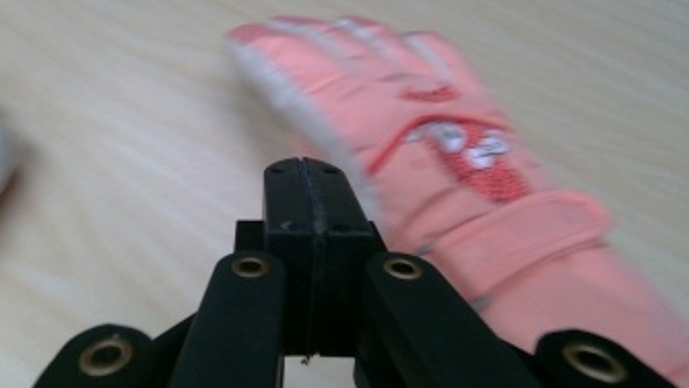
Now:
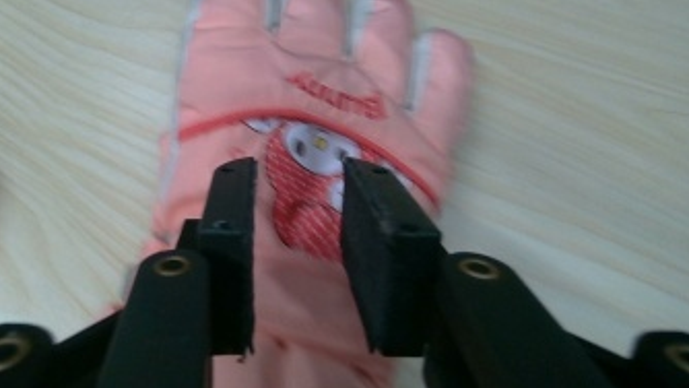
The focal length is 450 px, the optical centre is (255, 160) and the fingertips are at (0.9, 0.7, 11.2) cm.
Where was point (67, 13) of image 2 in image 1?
[113, 26]
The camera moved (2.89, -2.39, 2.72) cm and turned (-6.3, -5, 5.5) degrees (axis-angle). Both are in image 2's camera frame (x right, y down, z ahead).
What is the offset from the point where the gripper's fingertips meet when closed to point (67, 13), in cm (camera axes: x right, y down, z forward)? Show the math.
In image 1: (113, 26)
Lens distortion: small
Corrected for the turn = (113, 26) rotated by (6.3, 5, -5.5) degrees = (136, -13)
Parallax in x = 136 − 67 = 69 px
Pixels from centre = 136 − 255 = -119 px
Depth = (focal length × move right − pixels from centre × move ahead) ÷ parallax = (450 × 2.89 − (-119) × 2.72) ÷ 69 = (1300.5 − (-323.68)) ÷ 69 = 1624.18 ÷ 69 = 23.5 cm
Right of the camera = (x − centre x) × depth ÷ focal length = (67 − 255) × 23.5 ÷ 450 = -9.8 cm
Down from the camera = (y − centre y) × depth ÷ focal length = (13 − 160) × 23.5 ÷ 450 = -7.7 cm
From the fingertips = (right, down, depth) − fingertips = (-9.8, -7.7, 23.5) − (0.9, 0.7, 11.2) = (-10.7, -8.4, 12.3) cm
Is that point where the fingertips would close? no
